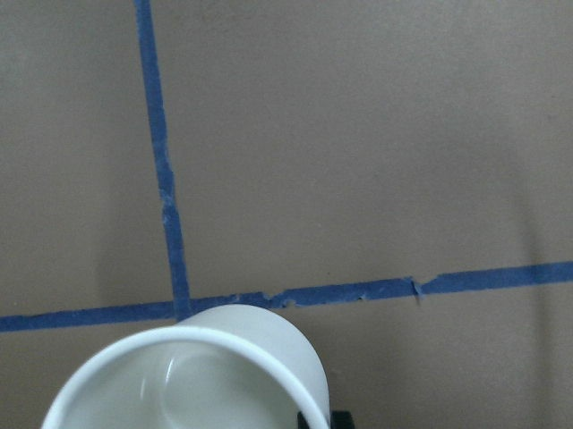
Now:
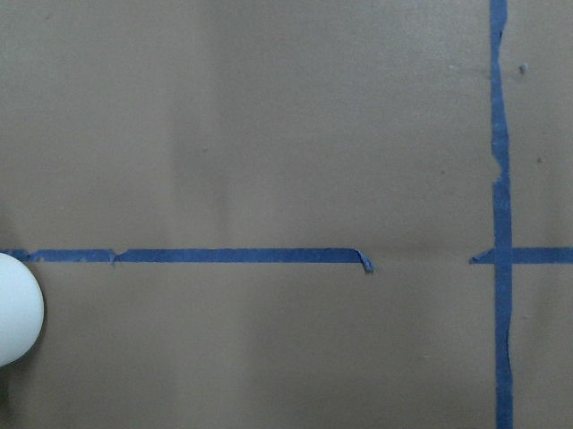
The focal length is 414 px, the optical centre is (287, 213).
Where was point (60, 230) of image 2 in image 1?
[320, 258]
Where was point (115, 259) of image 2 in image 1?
[418, 291]
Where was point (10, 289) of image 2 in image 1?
[292, 356]
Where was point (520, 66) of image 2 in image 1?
out of view
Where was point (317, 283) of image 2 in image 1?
out of view
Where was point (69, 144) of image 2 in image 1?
[322, 132]
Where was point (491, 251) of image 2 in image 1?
out of view
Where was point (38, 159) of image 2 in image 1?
[272, 159]
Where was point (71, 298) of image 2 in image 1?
[349, 357]
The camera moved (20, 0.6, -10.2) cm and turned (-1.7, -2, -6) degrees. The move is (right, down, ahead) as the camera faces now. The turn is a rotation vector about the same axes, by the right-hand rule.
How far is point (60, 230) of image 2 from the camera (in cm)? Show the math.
Same point in image 1: (320, 258)
Lens distortion: small
With the camera's turn undone = (320, 258) rotated by (1.7, 2, 6) degrees = (330, 250)
Parallax in x = 330 - 60 = 270 px
Pixels from centre = 330 - 287 = 43 px
Depth = (focal length · move right - pixels from centre · move ahead) / parallax = (414 · 20 - 43 · (-10.2)) / 270 = (8280 - (-438.6)) / 270 = 8718.6 / 270 = 32.3 cm
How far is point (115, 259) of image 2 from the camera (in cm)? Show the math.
Same point in image 1: (418, 291)
Lens distortion: small
With the camera's turn undone = (418, 291) rotated by (1.7, 2, 6) degrees = (425, 293)
Parallax in x = 425 - 115 = 310 px
Pixels from centre = 425 - 287 = 138 px
Depth = (focal length · move right - pixels from centre · move ahead) / parallax = (414 · 20 - 138 · (-10.2)) / 310 = (8280 - (-1407.6)) / 310 = 9687.6 / 310 = 31.3 cm
